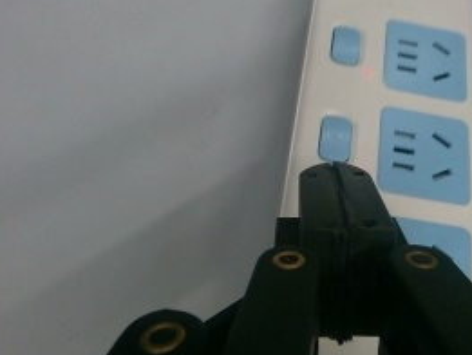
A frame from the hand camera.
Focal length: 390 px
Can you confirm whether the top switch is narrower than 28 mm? yes
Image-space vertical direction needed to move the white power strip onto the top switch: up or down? up
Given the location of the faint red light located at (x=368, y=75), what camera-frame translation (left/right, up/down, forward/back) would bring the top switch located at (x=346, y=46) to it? 8 mm right, 12 mm down, 4 mm back
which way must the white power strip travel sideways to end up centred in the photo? left
